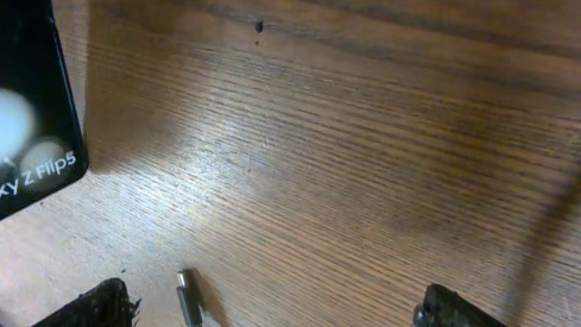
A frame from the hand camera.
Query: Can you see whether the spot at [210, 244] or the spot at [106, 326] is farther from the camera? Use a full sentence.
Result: Between the spot at [210, 244] and the spot at [106, 326], the one lying at greater depth is the spot at [210, 244].
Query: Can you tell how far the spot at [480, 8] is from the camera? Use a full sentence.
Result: The z-distance from the camera to the spot at [480, 8] is 10 centimetres.
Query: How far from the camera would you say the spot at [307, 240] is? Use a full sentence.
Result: The spot at [307, 240] has a depth from the camera of 14 centimetres.
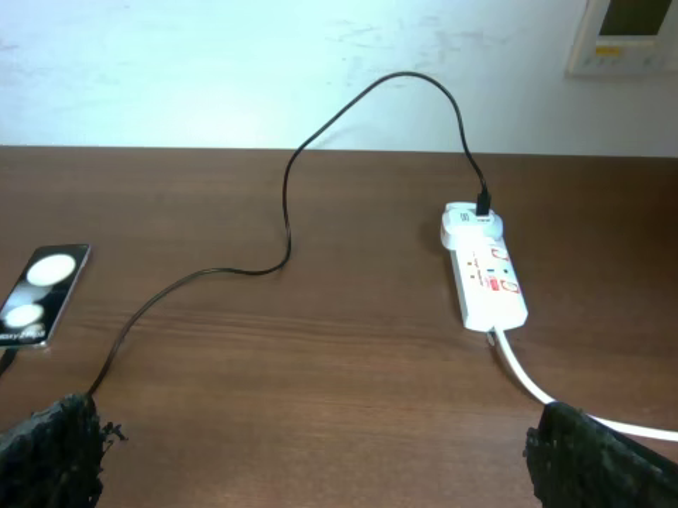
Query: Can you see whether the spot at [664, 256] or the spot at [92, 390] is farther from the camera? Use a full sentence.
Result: Between the spot at [664, 256] and the spot at [92, 390], the one lying at greater depth is the spot at [664, 256].
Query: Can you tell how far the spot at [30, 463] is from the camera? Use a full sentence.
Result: The z-distance from the camera to the spot at [30, 463] is 7 centimetres.
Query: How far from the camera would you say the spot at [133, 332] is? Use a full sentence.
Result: The spot at [133, 332] has a depth from the camera of 49 centimetres.
